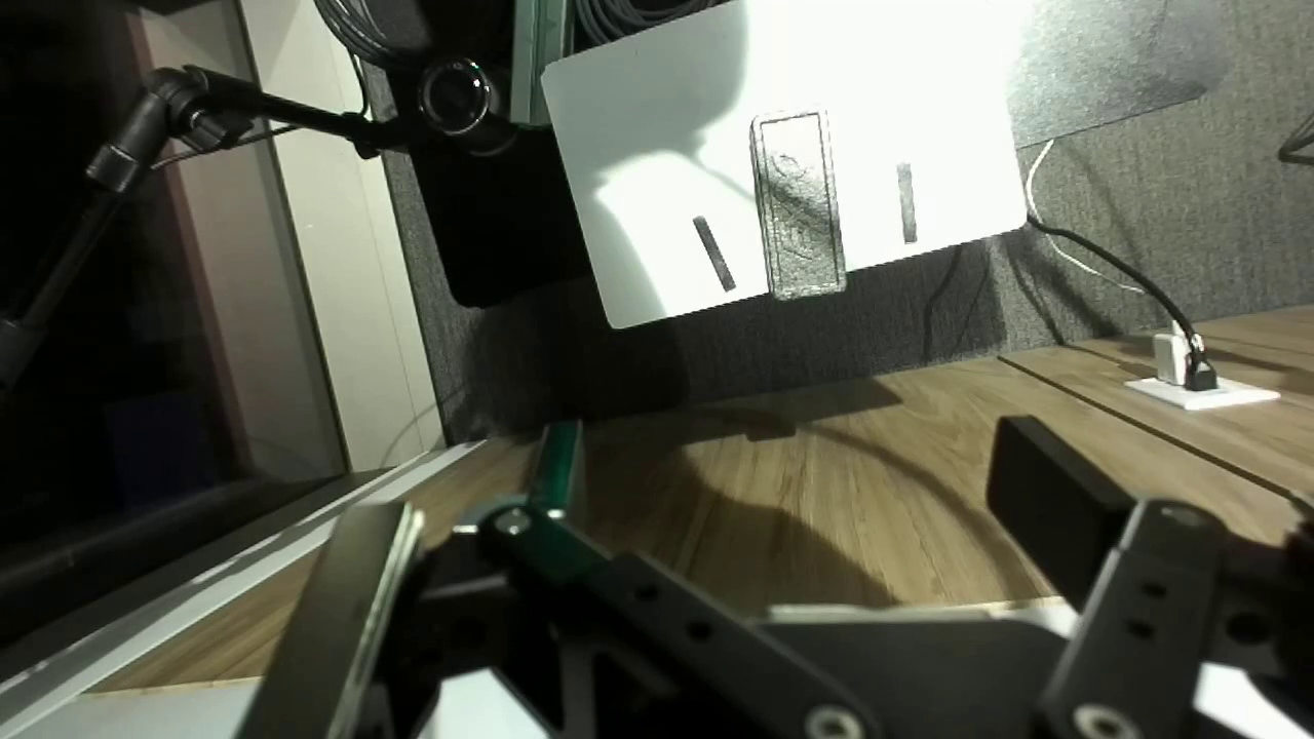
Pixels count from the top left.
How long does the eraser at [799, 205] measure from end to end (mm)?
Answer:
Roughly 122 mm
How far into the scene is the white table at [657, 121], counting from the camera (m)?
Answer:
Roughly 0.546 m
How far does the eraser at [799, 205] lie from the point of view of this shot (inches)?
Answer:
Roughly 19.9 in
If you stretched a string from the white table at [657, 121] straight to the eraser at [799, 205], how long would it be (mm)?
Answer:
Roughly 125 mm
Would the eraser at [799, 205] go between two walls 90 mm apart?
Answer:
Yes
